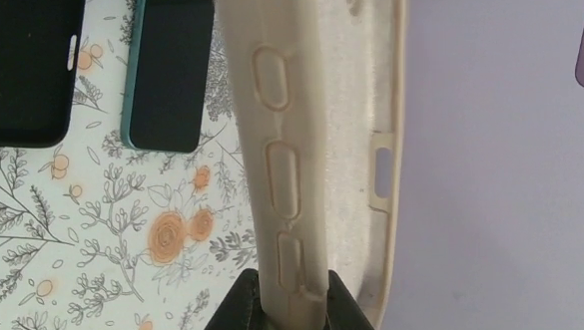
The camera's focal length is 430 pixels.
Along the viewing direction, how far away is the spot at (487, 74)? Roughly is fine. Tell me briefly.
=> Depth: 0.74 m.
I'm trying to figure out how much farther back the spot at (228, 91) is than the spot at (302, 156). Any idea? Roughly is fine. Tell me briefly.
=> 0.31 m.
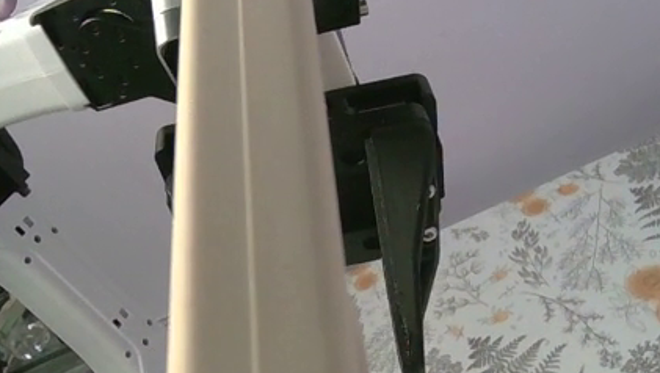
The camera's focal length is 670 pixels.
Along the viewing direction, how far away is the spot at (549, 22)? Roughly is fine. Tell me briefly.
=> Depth: 0.76 m.
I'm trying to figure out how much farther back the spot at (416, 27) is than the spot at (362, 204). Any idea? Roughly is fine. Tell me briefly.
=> 0.51 m.
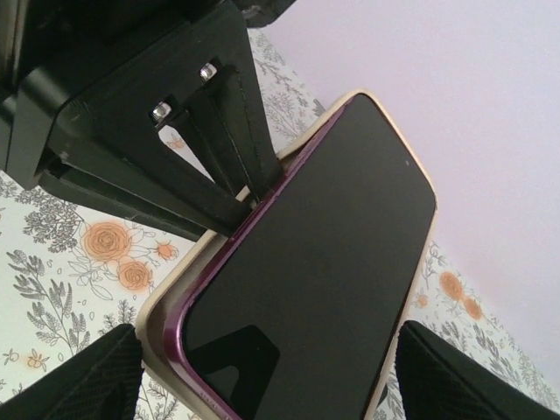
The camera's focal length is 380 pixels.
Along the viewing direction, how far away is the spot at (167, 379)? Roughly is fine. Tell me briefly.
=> Depth: 0.09 m.
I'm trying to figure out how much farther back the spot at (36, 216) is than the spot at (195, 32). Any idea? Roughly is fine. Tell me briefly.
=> 0.22 m.
